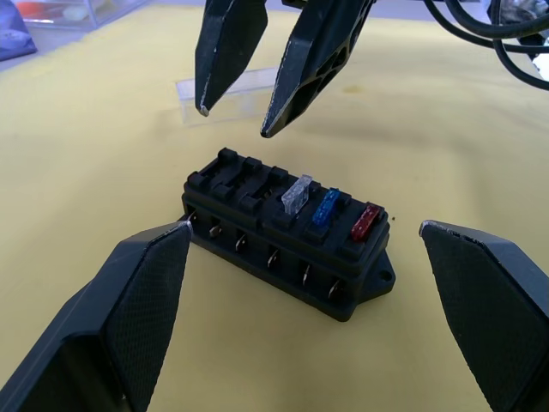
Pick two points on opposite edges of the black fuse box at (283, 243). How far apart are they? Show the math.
Physical span ≈ 4.9 cm
Edges: (264, 280), (317, 182)
Span in the image = sqrt((317 - 264)^2 + (280 - 182)^2) = 111 px
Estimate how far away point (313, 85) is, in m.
0.136
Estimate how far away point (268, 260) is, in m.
0.149
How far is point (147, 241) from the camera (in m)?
0.077
